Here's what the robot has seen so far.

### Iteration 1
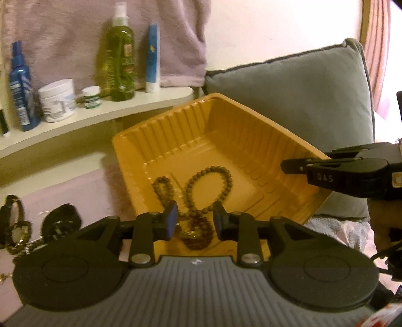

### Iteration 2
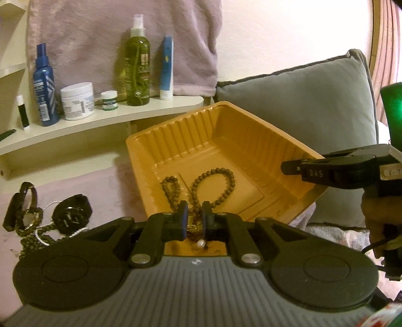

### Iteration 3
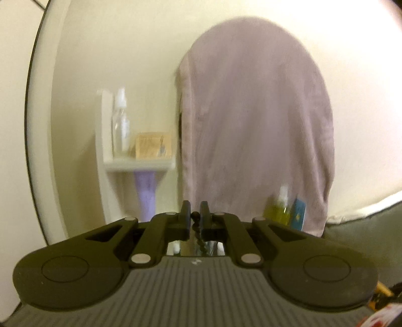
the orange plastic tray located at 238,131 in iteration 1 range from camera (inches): 11.8
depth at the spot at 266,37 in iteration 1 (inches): 19.6
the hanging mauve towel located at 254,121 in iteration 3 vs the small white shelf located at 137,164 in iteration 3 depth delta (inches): 3.7
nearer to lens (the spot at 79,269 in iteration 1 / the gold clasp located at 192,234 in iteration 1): spot at 79,269 in iteration 1
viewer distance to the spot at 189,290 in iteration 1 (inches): 1.8
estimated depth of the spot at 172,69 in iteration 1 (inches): 14.3
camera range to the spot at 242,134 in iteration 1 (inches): 11.6
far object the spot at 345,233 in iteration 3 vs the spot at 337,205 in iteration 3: spot at 337,205 in iteration 3
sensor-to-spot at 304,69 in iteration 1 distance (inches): 10.8
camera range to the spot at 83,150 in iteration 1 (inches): 13.4
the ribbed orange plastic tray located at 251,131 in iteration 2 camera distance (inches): 11.8
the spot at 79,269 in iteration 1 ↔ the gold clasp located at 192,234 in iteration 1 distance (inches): 6.9
